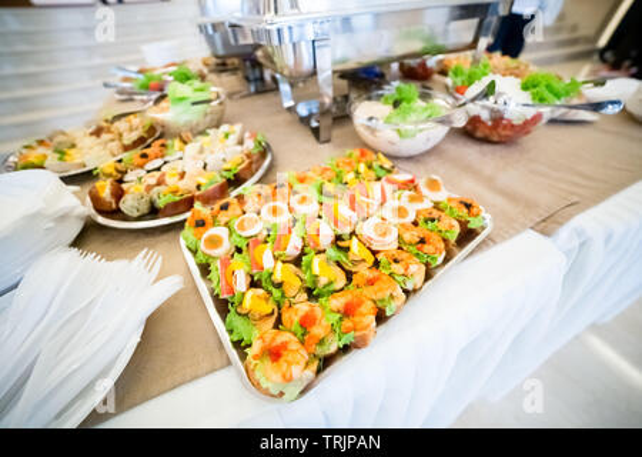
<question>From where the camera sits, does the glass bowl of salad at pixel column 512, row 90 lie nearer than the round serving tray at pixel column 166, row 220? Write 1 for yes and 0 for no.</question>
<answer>0</answer>
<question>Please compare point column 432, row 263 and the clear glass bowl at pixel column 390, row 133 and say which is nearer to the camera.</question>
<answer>Point column 432, row 263, by the look of it.</answer>
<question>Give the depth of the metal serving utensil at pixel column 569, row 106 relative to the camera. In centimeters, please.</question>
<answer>Somewhere near 61.7 centimeters.</answer>
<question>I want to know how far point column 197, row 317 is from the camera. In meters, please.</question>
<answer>Looks like 0.458 meters.</answer>
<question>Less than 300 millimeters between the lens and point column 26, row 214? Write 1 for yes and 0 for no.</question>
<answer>0</answer>
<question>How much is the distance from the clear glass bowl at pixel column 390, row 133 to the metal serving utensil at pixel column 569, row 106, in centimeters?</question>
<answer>Looks like 33.2 centimeters.</answer>
